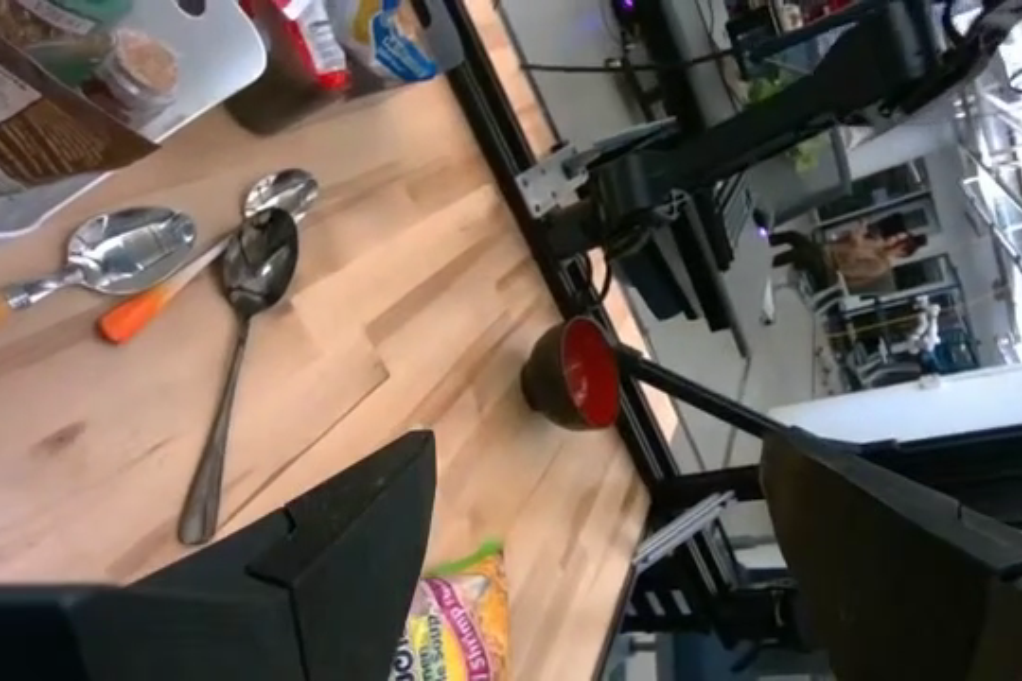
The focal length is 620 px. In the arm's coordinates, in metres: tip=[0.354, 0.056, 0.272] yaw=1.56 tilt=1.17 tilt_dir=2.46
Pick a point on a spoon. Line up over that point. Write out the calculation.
Spoon: pixel (262, 248)
Spot straight below the gripper: (8, 562)
Offset right in the picture ≈ 0.062 m
Offset up in the picture ≈ 0.188 m
Picture right, in the arm's axes = (cos(yaw), sin(yaw)) = (cos(1.56), sin(1.56)) = (0.011, 1.000)
Picture up, in the arm's axes = (-sin(yaw), cos(yaw)) = (-1.000, 0.011)
Move = offset right × picture right + offset up × picture up = 0.062 × (0.011, 1.000) + 0.188 × (-1.000, 0.011) = (-0.187, 0.064) m
New position = tip + move = (0.354, 0.056) + (-0.187, 0.064) = (0.167, 0.120) m
Distance to move = √((-0.187)² + 0.064²) = 0.198 m
Lined up before the move (within 0.02 m)? 0.198 ≥ 0.02, so no
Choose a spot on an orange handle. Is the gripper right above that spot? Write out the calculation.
Orange handle: pixel (131, 314)
Spot straight below the gripper: (8, 562)
Offset right in the picture ≈ 0.012 m
Offset up in the picture ≈ 0.123 m
Picture right, in the arm's axes = (cos(yaw), sin(yaw)) = (cos(1.56), sin(1.56)) = (0.011, 1.000)
Picture up, in the arm's axes = (-sin(yaw), cos(yaw)) = (-1.000, 0.011)
Move = offset right × picture right + offset up × picture up = 0.012 × (0.011, 1.000) + 0.123 × (-1.000, 0.011) = (-0.123, 0.013) m
New position = tip + move = (0.354, 0.056) + (-0.123, 0.013) = (0.231, 0.069) m
Distance to move = √((-0.123)² + 0.013²) = 0.124 m
Lined up (within 0.02 m)? 0.124 ≥ 0.02, so no
